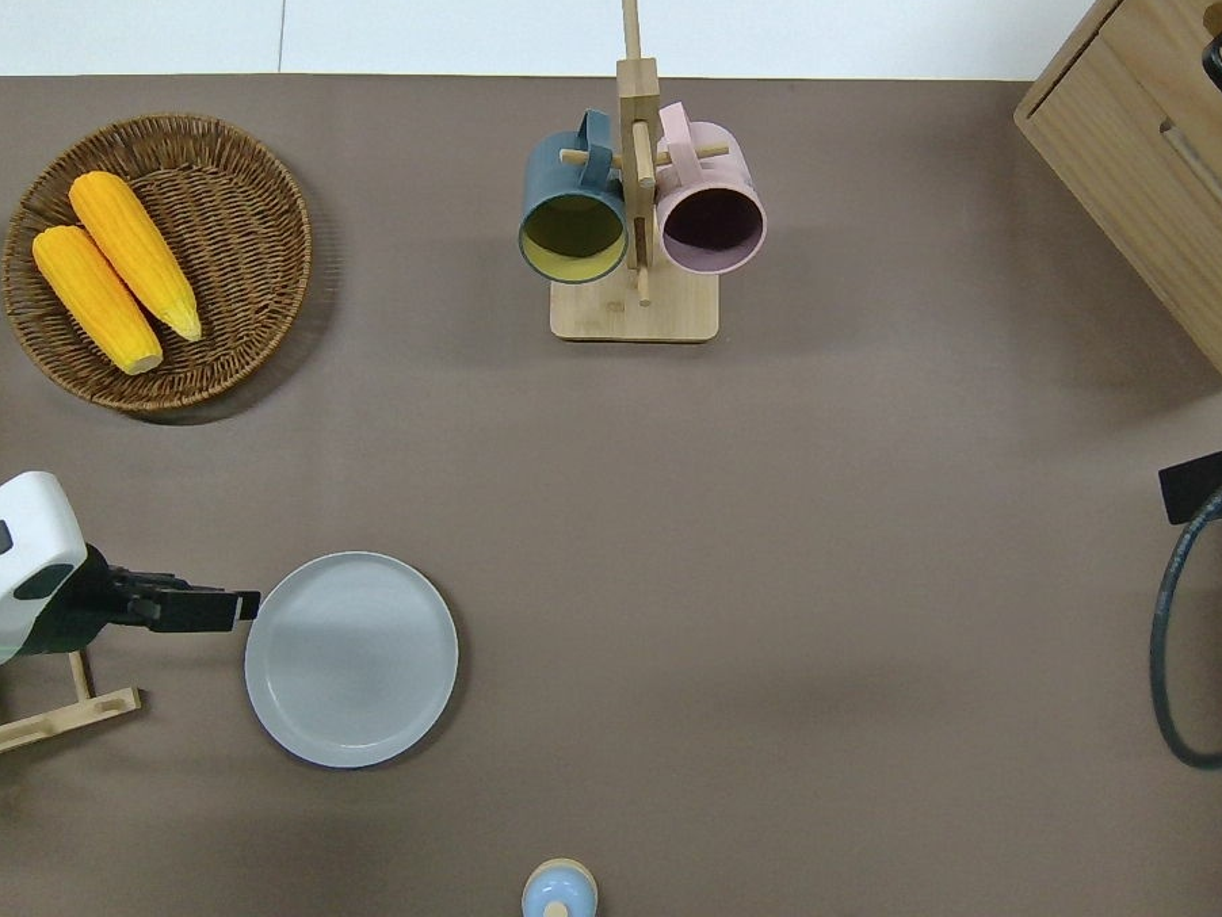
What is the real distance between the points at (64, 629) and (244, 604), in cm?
12.1
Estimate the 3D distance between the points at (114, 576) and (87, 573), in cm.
3.9
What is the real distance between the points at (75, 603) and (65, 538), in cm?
7.7
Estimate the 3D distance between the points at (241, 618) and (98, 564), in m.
0.116
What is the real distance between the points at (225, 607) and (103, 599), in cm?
7.4
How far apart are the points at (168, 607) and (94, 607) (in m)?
0.042
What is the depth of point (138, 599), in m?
0.607
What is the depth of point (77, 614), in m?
0.582
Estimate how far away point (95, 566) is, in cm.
59.8
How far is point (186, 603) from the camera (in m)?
0.618
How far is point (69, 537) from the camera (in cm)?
52.7
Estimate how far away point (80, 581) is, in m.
0.584
